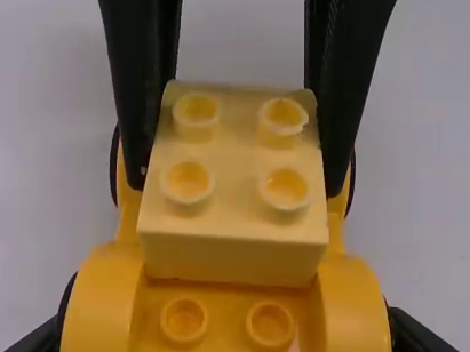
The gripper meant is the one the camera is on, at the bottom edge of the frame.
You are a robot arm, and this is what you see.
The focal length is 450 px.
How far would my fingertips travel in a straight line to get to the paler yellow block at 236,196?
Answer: approximately 0.034 m
